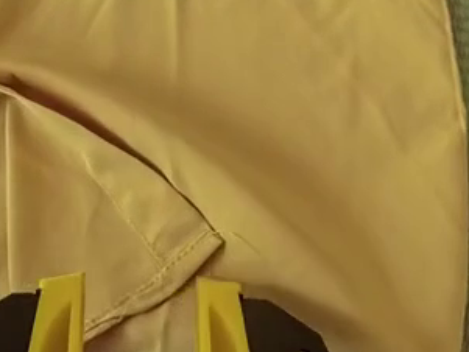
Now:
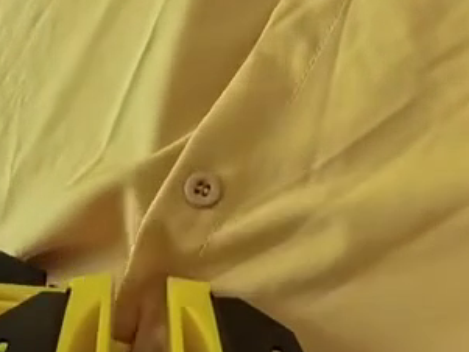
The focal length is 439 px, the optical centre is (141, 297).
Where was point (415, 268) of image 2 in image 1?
[33, 145]
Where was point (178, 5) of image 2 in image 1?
out of view
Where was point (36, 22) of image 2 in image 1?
out of view
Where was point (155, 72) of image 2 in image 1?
out of view
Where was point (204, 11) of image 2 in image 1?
out of view
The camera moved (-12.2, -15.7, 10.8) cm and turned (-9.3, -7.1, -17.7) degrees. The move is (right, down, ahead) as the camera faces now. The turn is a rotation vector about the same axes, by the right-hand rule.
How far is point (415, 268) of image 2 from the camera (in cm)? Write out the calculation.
In image 1: (33, 145)
Lens distortion: too large to triangulate
Depth ≈ 17.7 cm
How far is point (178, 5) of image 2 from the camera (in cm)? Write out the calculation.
In image 1: out of view, so can't triangulate
Depth ≈ 22.2 cm
